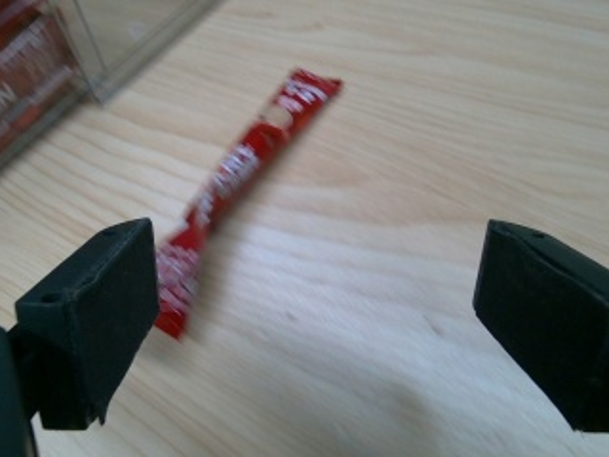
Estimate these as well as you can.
the spot at (349, 160) depth estimate ... 18 centimeters
farther from viewpoint the spot at (271, 23) vs the spot at (585, 103) ... The spot at (271, 23)
the spot at (490, 301) camera range ... 9 centimeters
